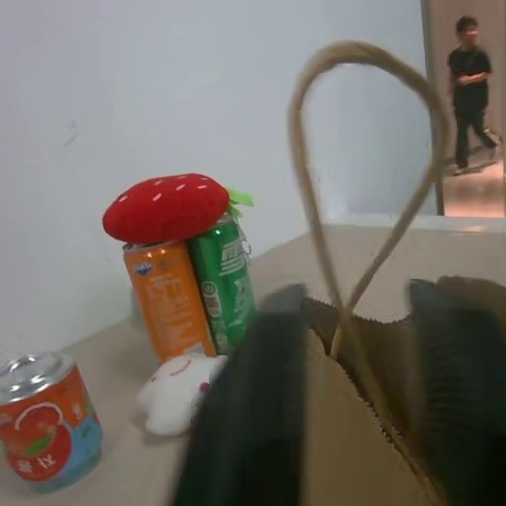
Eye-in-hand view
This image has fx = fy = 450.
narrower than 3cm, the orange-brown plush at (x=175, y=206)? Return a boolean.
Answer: false
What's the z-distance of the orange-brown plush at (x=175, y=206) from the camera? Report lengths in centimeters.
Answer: The orange-brown plush at (x=175, y=206) sits about 39.4cm away.
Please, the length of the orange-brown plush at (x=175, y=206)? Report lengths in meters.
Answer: It's 0.108m long.
